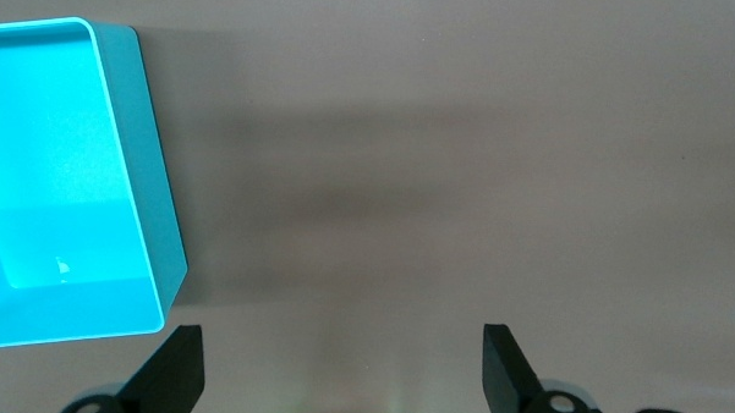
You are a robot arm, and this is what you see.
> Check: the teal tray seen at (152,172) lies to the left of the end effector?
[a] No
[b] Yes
[b]
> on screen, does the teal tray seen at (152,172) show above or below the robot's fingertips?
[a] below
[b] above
[b]
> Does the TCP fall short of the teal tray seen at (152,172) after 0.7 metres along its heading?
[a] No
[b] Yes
[a]
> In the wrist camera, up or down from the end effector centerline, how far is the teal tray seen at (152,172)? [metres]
up 0.011 metres
